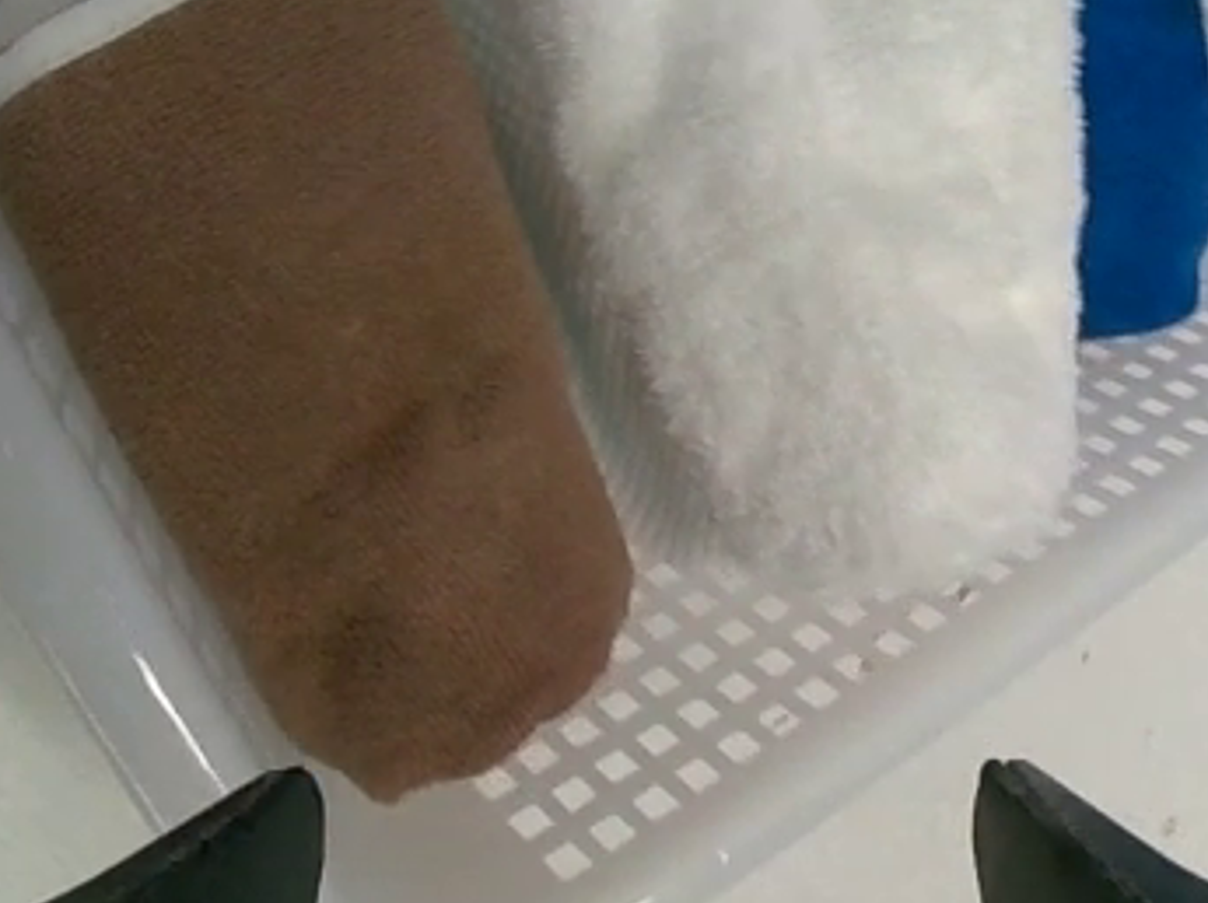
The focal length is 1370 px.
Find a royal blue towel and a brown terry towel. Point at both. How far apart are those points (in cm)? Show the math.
Royal blue towel: at (1143, 40), depth ≈ 31.2 cm
Brown terry towel: at (239, 169), depth ≈ 19.2 cm
Gap across the image ≈ 17.7 cm
Depth gap = 31.2 − 19.2 = 12.0 cm
Straight-line distance = √(gap across the image² + depth gap²) = √(17.7² + 12.0²) = 21.4 cm
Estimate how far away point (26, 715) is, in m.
0.281
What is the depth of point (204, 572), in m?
0.203
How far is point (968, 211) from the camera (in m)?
0.251
